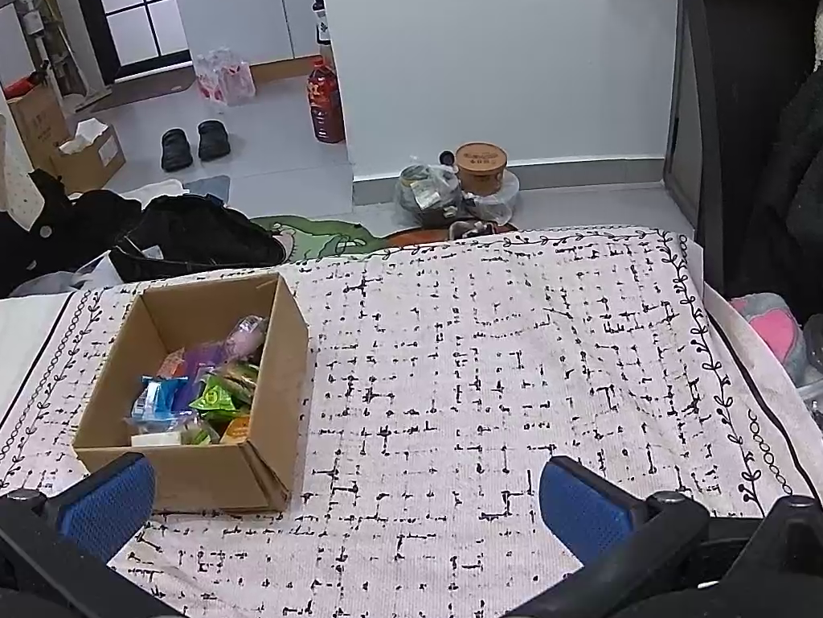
Looking at the cardboard box located at (249, 475), how wide is it (inches)? Just the number.

7.2

What's the depth of the cardboard box located at (249, 475) in this frame (inches)? Just the number.

16.9

what is distance of the black bag located at (178, 235) to the camera
(Unit: inches) Just the number.

52.7

